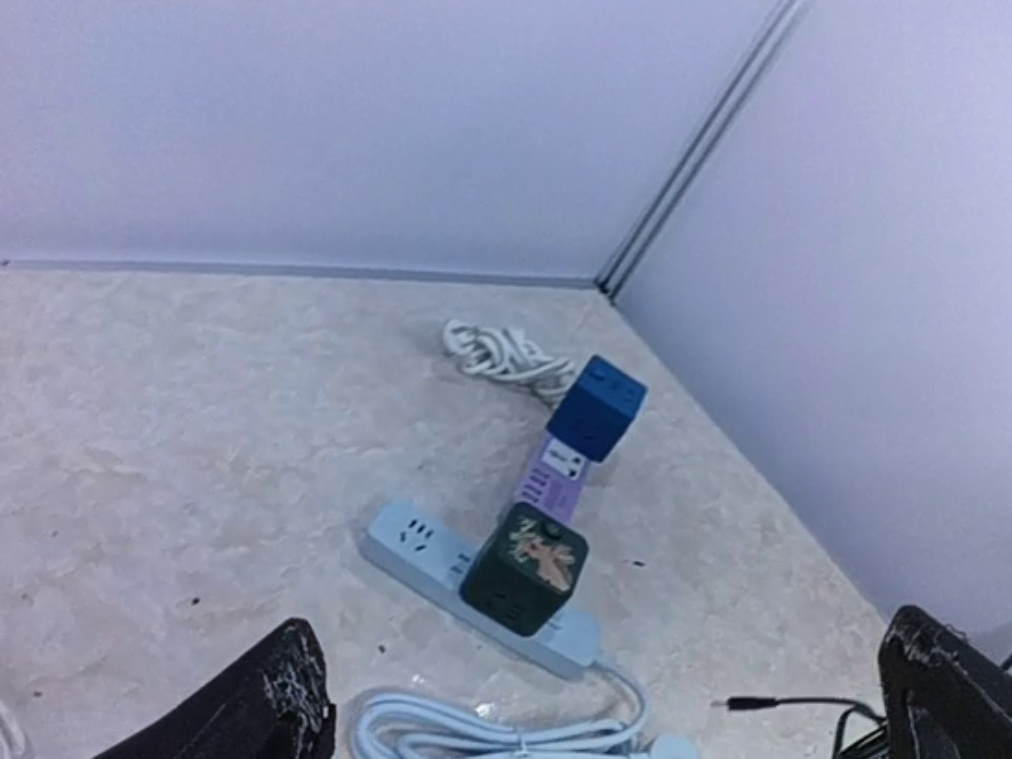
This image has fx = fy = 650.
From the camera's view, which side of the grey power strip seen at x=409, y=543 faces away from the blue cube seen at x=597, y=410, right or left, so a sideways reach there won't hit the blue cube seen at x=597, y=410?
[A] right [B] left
[B]

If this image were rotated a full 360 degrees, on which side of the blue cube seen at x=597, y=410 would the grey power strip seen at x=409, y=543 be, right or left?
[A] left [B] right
[A]

